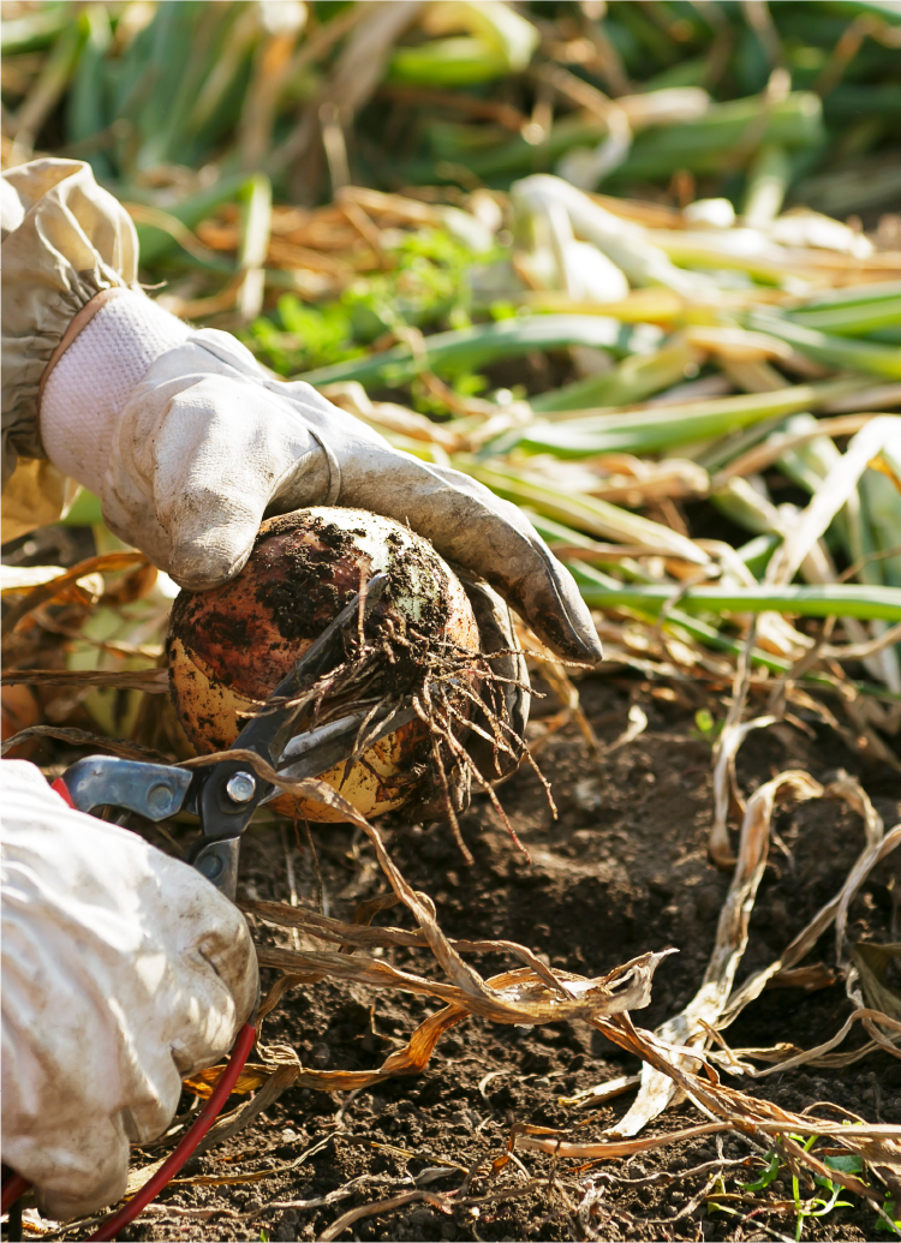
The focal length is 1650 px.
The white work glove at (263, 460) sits 50.9cm from the camera.
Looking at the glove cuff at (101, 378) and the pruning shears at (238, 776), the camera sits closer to the pruning shears.
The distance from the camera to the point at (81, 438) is 56.2cm.
